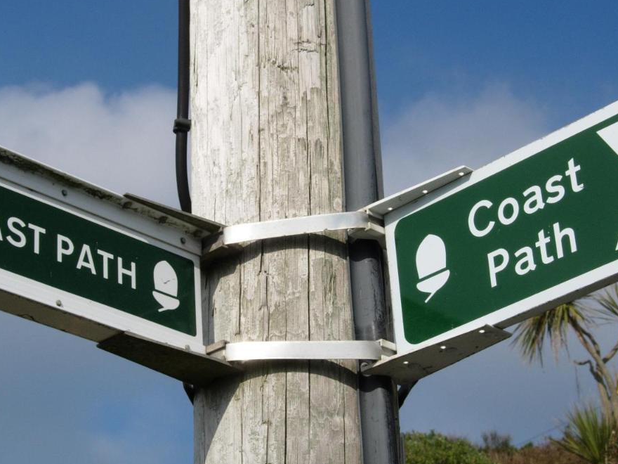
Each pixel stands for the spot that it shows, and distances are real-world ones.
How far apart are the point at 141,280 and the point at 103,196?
216 mm

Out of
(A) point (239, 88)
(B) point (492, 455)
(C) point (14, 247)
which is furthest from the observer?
(B) point (492, 455)

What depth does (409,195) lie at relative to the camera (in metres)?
2.60

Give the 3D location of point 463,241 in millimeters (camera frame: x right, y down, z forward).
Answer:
(356, 22, 2481)

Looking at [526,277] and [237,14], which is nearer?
[526,277]

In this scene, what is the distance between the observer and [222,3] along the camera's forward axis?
2817mm

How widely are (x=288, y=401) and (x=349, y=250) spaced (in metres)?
0.43

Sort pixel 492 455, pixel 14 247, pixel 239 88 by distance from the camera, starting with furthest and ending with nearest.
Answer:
pixel 492 455 > pixel 239 88 > pixel 14 247

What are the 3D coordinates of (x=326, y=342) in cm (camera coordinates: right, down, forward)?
(4, 25, 243)

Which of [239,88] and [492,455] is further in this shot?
[492,455]

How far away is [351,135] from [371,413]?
724 mm

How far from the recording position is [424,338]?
2.45 m

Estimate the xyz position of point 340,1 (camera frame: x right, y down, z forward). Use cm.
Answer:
(9, -62, 290)

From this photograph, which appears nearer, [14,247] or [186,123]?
[14,247]

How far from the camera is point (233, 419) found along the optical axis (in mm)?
2409

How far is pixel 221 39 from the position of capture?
2.79 m

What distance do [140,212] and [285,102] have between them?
460mm

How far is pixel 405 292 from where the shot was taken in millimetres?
2536

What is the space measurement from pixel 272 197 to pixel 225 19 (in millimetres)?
524

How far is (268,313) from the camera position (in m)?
2.49

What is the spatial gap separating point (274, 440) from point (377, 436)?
25cm

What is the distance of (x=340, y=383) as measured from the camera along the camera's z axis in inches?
95.9

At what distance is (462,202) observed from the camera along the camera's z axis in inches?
99.2
